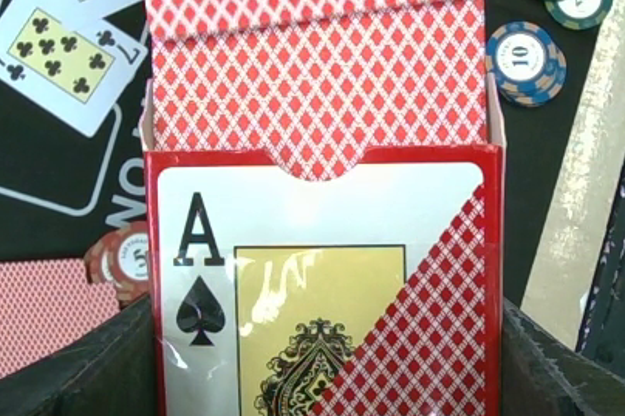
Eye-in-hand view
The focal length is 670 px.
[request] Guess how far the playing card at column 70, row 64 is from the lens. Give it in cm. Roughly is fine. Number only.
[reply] 39
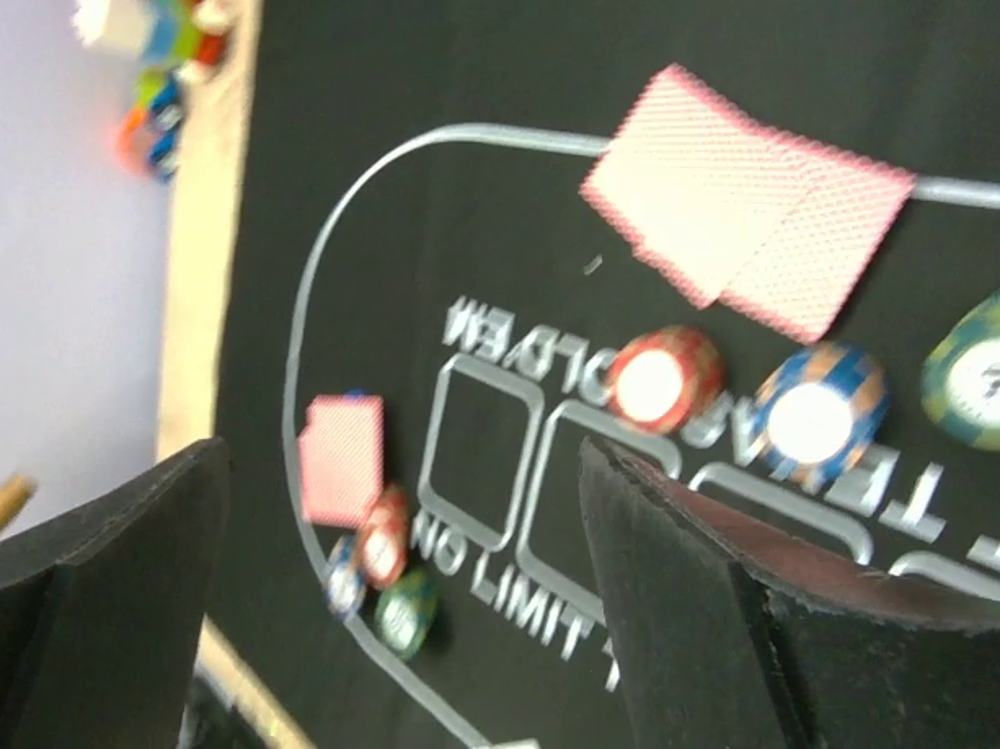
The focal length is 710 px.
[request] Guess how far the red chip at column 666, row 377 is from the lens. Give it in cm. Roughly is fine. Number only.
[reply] 30
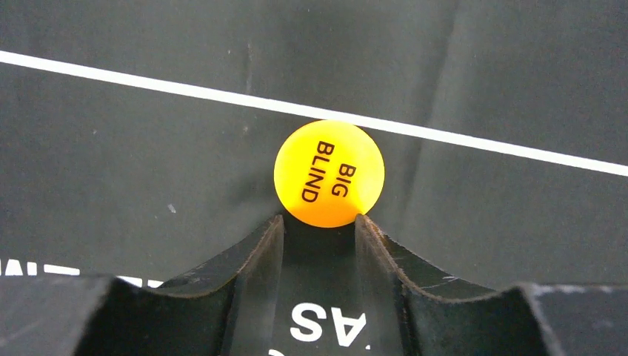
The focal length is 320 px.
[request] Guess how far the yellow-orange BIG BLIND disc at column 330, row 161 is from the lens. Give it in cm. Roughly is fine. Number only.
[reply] 14
